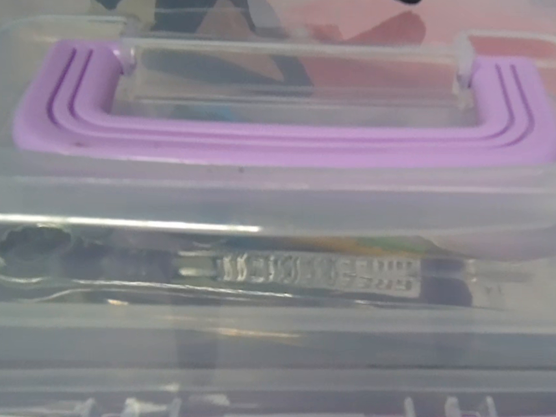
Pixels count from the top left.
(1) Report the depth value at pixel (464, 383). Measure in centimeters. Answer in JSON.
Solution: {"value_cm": 9.3}
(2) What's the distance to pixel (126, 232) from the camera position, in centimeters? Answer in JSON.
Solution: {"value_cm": 10.4}
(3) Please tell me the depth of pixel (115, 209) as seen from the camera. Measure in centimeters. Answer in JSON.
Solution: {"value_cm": 9.3}
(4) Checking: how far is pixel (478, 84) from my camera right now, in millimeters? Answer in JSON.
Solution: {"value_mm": 105}
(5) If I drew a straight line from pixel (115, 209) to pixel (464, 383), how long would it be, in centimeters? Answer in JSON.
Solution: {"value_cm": 8.4}
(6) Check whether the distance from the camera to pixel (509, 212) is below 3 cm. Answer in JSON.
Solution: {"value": false}
